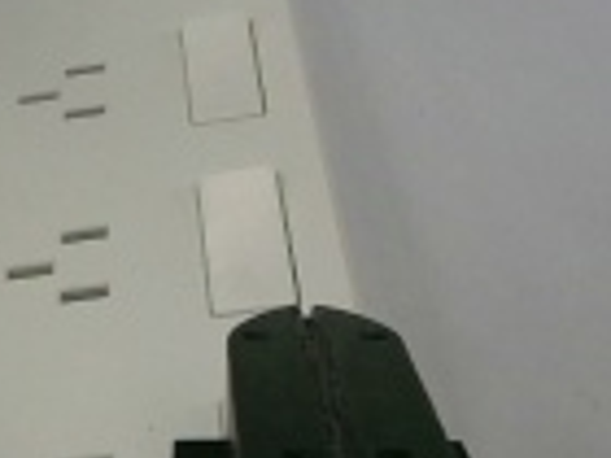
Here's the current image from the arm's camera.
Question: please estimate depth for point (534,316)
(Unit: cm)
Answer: about 17.0 cm

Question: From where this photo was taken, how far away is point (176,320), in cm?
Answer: about 14.2 cm

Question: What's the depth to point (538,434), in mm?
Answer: about 153 mm

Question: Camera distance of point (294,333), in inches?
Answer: about 4.1 in

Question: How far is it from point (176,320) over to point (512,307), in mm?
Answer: about 63 mm

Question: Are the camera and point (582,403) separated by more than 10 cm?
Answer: yes

